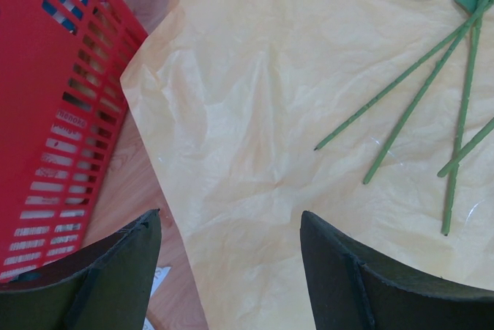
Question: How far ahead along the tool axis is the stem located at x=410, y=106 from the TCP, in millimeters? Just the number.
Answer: 161

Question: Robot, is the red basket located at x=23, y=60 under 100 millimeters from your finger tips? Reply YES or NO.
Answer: NO

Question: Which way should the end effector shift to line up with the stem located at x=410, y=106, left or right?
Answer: right

